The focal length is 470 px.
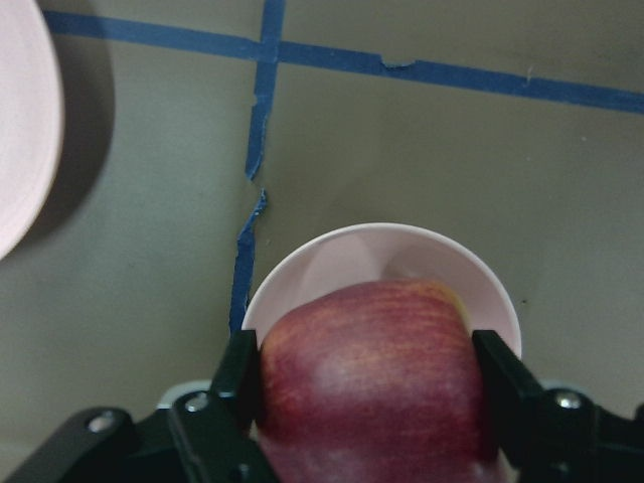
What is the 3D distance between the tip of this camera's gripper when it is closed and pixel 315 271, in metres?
0.088

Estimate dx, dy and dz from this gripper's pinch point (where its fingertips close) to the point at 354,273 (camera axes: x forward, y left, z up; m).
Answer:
(0.086, -0.001, 0.021)

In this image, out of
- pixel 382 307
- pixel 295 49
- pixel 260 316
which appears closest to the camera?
pixel 382 307

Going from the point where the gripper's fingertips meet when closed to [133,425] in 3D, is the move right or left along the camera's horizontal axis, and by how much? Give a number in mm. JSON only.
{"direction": "left", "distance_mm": 55}

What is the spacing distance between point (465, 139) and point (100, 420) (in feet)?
0.643

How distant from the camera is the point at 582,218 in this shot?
239 mm

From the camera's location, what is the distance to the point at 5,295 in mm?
259

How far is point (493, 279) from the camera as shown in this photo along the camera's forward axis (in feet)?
0.702

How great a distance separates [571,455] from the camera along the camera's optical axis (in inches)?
3.34

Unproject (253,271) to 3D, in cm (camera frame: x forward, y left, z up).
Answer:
(25.1, 4.1, -1.7)

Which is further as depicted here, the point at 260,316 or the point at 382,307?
the point at 260,316

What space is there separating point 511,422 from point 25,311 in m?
0.258

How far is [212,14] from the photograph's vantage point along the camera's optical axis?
222 mm

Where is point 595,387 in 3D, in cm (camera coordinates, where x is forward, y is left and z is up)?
(26.1, -14.7, -8.3)

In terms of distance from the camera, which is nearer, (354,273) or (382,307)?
(382,307)

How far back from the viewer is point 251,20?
0.728 ft

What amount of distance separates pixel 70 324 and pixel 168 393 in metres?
0.066

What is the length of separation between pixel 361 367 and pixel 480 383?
0.111ft

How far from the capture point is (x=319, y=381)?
0.418 ft

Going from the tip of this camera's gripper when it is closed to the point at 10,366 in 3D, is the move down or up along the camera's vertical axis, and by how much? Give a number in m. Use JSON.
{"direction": "down", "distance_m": 0.034}

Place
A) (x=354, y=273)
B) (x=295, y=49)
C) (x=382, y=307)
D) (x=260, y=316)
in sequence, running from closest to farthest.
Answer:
(x=382, y=307), (x=260, y=316), (x=295, y=49), (x=354, y=273)

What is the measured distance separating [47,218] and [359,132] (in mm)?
169

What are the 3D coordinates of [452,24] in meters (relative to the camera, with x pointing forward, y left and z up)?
(0.220, -0.057, 0.101)

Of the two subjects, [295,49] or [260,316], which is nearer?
[260,316]

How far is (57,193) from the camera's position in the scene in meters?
0.244

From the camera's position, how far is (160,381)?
0.880 ft

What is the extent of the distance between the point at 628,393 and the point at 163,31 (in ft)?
1.018
